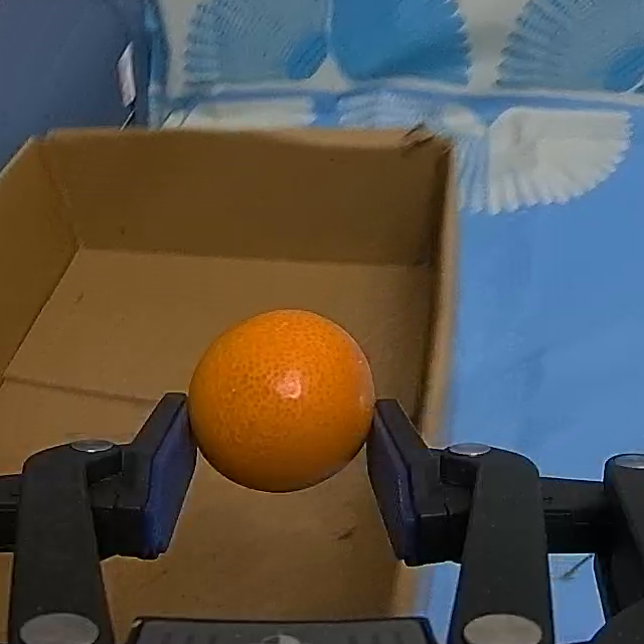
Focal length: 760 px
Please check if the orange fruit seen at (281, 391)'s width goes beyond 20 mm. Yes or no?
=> yes
